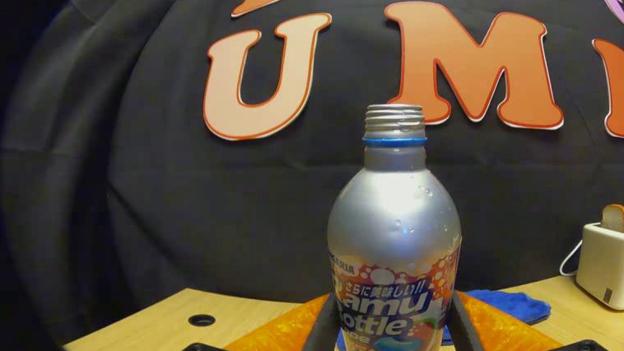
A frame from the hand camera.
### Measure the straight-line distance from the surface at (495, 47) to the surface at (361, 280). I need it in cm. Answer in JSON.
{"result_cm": 52.9}

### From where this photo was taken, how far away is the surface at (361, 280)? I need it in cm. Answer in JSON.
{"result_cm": 9.4}

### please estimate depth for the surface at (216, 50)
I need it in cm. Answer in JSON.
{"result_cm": 56.3}

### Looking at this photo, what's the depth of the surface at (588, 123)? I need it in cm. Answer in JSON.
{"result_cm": 31.9}

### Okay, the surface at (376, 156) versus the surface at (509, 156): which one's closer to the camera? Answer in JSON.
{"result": "surface at (376, 156)"}

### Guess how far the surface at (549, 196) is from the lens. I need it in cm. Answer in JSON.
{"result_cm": 35.0}

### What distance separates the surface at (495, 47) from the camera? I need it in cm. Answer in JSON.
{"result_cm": 35.8}

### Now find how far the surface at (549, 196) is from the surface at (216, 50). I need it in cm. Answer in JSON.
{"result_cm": 83.5}

